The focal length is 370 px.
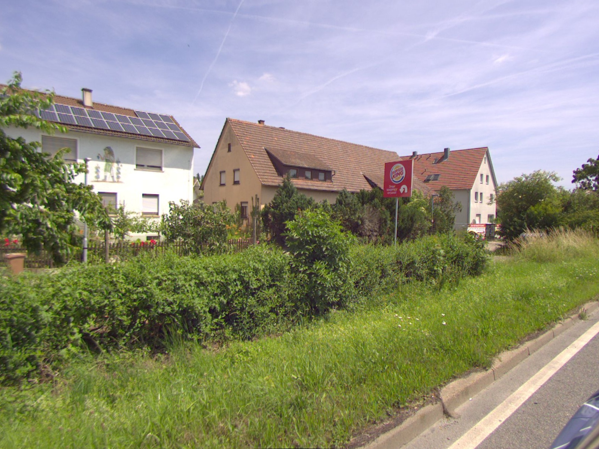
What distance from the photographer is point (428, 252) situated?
9.91 meters

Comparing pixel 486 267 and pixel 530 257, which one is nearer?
pixel 486 267

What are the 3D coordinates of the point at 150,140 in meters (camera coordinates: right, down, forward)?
(-9.16, -4.99, 22.75)

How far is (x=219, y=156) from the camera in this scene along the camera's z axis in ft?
111

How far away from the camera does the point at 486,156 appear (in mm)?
52656

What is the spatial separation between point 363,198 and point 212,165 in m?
16.1

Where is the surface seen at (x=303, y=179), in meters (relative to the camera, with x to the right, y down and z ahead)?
(0.30, -3.70, 31.80)

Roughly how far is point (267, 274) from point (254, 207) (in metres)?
24.0

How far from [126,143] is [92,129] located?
1.95 m

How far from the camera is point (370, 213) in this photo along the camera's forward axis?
2458 centimetres

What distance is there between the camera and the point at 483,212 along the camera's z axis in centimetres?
5247

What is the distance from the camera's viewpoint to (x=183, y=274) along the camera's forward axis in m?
5.13

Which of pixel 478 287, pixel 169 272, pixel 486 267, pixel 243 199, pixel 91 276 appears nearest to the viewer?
pixel 91 276

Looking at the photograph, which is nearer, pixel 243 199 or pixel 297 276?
pixel 297 276

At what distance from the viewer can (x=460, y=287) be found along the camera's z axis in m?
9.35

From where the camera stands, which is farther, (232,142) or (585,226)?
(232,142)

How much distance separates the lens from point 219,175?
34.1 metres

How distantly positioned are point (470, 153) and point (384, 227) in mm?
36094

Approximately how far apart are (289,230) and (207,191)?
30415 millimetres

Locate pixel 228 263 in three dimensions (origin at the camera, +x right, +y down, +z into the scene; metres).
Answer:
(-1.08, 0.57, 5.63)

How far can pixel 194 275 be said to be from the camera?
525cm

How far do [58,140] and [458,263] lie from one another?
21.0 m

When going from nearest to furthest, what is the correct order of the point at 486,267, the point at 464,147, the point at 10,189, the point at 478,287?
1. the point at 10,189
2. the point at 478,287
3. the point at 486,267
4. the point at 464,147
